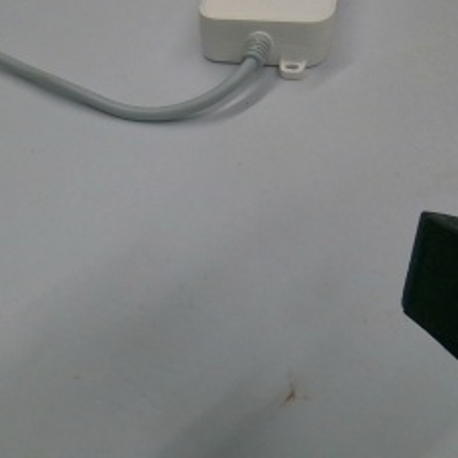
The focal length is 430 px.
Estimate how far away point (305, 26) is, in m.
0.213
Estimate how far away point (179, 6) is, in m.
0.285
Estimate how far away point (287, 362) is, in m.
0.152
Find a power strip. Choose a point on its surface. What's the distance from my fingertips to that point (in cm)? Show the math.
Where the fingertips would meet: at (205, 229), depth ≈ 11.2 cm
Power strip: at (284, 10), depth ≈ 21.9 cm
Forward = object depth - fingertip depth = 21.9 - 11.2 = 10.7 cm
Right of the fingertips ≈ 5.0 cm
Down from the fingertips ≈ -11.1 cm
Total distance = √(forward² + right² + down²) = √(10.7² + 5.0² + (-11.1)²) = 16.2 cm
